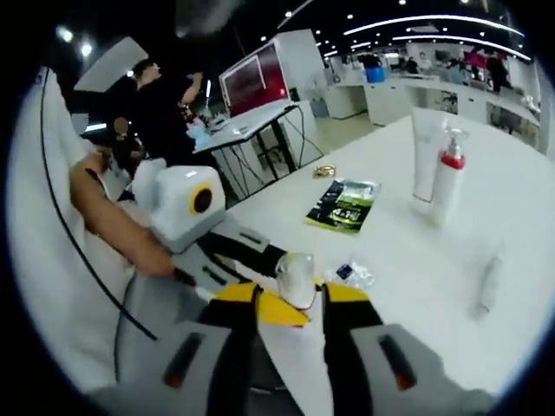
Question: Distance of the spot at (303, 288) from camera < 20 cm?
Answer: Yes.

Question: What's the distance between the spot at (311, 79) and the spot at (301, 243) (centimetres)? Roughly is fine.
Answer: 439 cm.

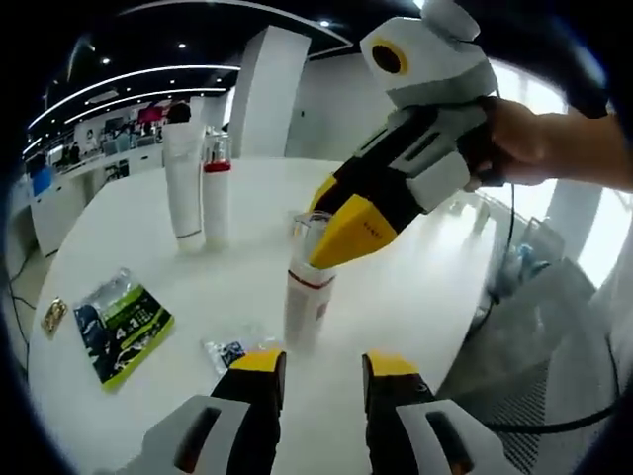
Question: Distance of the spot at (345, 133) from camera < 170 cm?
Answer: No.

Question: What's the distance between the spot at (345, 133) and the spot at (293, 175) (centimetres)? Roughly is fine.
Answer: 232 cm.

